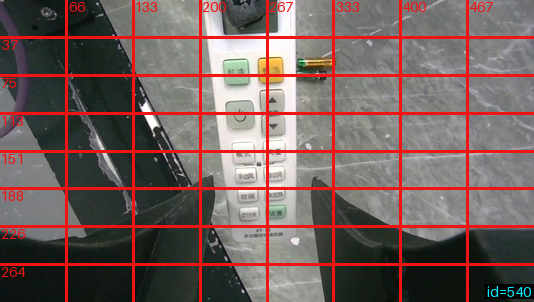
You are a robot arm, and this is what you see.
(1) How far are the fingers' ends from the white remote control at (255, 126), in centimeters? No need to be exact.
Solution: 4
